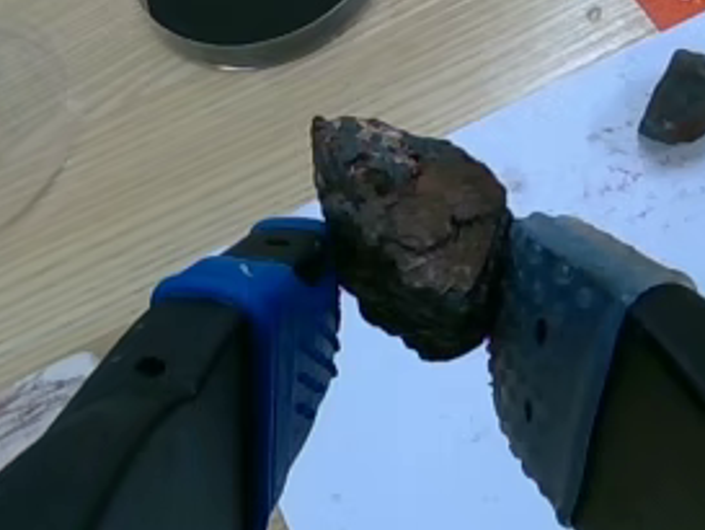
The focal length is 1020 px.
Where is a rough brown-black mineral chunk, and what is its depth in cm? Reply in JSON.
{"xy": [409, 226], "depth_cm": 13.3}
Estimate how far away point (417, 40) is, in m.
0.33
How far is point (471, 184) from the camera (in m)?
0.14
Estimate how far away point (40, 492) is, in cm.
8.4
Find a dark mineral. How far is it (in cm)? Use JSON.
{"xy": [680, 99], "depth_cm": 28.1}
